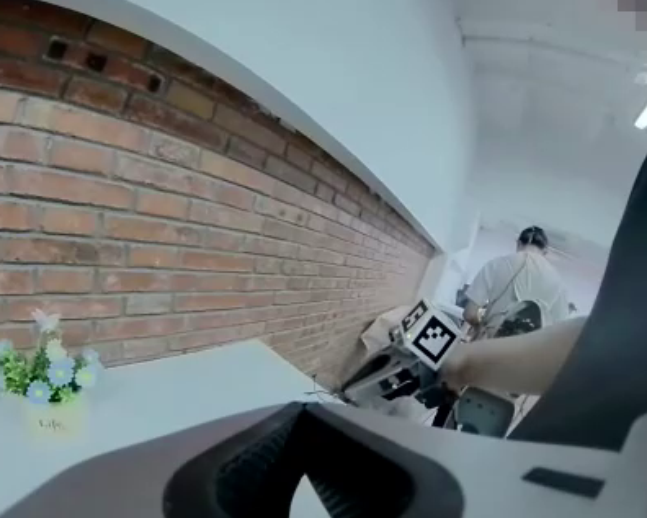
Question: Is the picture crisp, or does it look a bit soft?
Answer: It looks a bit soft, with fine details blurred.

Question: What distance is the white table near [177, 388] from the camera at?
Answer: Approximately 0.467 metres.

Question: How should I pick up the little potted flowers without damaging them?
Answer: Grip the pot gently around its sides and keep it upright, avoiding the petals and leaves.

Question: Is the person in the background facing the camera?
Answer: No, the person's back is turned to the camera.

